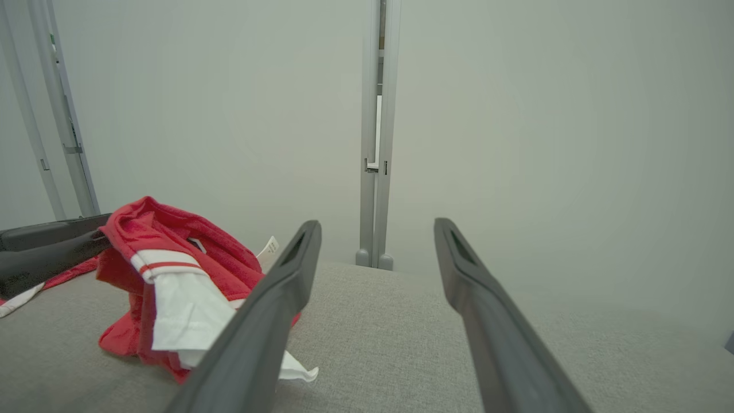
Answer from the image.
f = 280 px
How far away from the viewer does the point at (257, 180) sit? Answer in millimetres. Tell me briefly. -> Depth: 829 mm.
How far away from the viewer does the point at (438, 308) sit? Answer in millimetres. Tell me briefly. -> Depth: 380 mm.
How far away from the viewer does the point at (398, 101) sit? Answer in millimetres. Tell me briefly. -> Depth: 670 mm.
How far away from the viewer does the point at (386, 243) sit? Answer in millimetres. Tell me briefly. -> Depth: 789 mm.
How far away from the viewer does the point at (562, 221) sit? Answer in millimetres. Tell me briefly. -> Depth: 661 mm.
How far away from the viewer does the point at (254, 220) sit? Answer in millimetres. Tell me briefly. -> Depth: 873 mm.
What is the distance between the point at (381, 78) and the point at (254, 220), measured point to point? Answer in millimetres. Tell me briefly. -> I'd say 554 mm.
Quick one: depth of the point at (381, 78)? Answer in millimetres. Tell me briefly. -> I'd estimate 677 mm.
